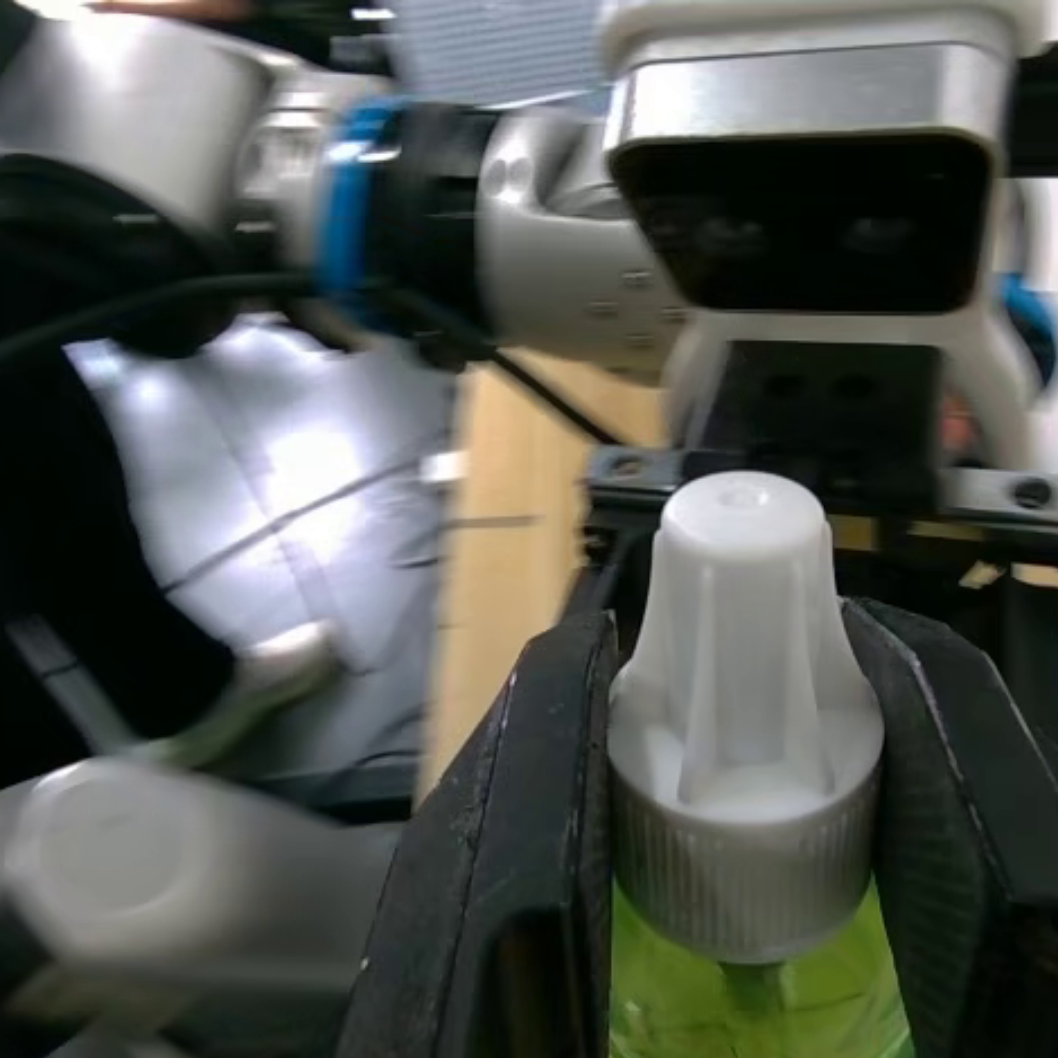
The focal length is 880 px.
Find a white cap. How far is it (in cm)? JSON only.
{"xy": [747, 732], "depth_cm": 7.7}
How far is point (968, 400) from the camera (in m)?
0.136
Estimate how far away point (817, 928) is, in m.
0.081
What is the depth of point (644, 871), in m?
0.081
